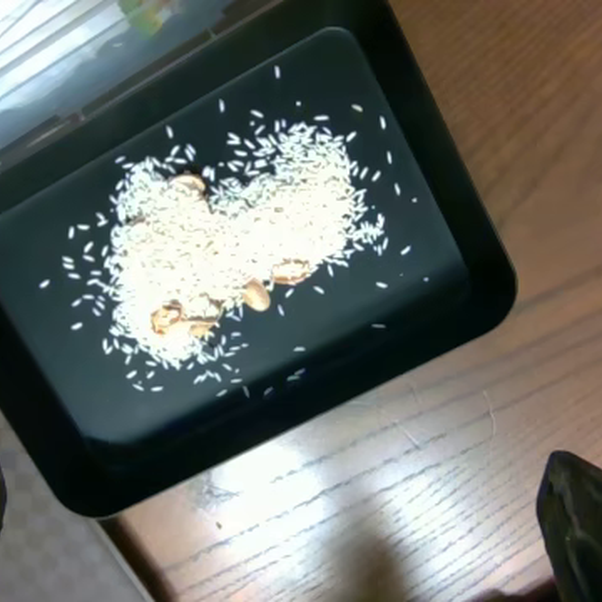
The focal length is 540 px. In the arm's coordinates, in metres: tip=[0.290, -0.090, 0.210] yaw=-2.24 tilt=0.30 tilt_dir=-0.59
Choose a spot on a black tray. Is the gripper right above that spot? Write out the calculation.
Black tray: at (119, 442)
Where the gripper would land: (275, 309)
Error right in the image ≈ -0.095 m
Error up in the image ≈ -0.084 m
Image right, in the arm's axes = (cos(yaw), sin(yaw)) = (cos(-2.24), sin(-2.24)) = (-0.620, -0.784)
Image up, in the arm's axes = (-sin(yaw), cos(yaw)) = (0.784, -0.620)
Move = error right * image right + error up * image up = -0.095 * (-0.620, -0.784) + (-0.084) * (0.784, -0.620) = (-0.007, 0.127) m
Target = tip + move = (0.290, -0.090) + (-0.007, 0.127) = (0.283, 0.037) m
Distance to move = sqrt((-0.007)^2 + 0.127^2) = 0.127 m
Lined up (within 0.02 m)? 0.127 >= 0.02, so no
